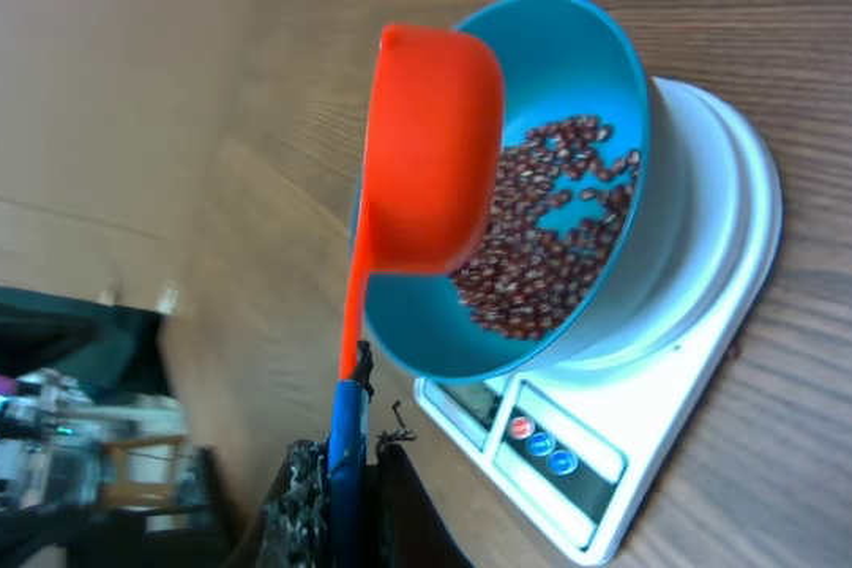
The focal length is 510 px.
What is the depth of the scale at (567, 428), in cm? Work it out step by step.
Real size ~ 20.3 cm
Opposite edges: (499, 487), (767, 150)
Size in pixels = sqrt((767 - 499)**2 + (487 - 150)**2) = 431 px
Distance = focal length * real size / size in pixels = 510 * 20.3 / 431 = 24.0 cm
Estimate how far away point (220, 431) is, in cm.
67.8
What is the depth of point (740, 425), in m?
0.209
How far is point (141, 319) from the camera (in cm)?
108.5
